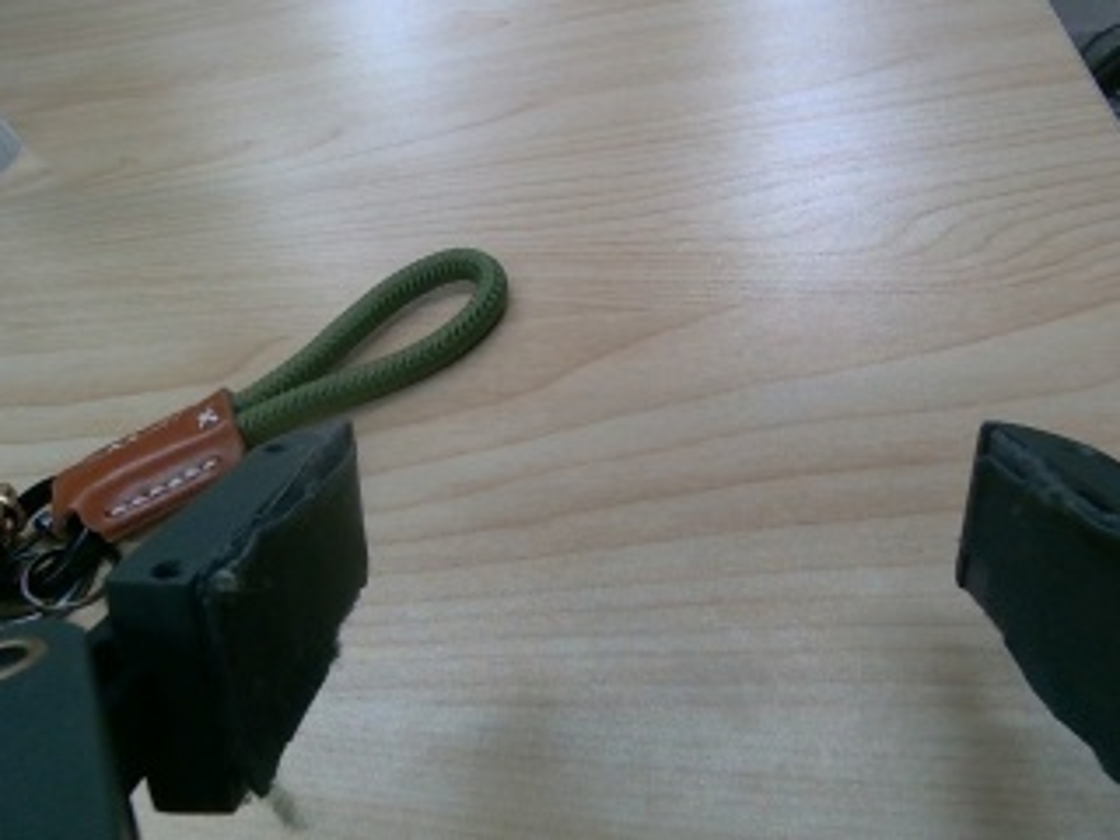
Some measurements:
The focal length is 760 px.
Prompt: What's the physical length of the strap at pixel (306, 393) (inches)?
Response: 2.5

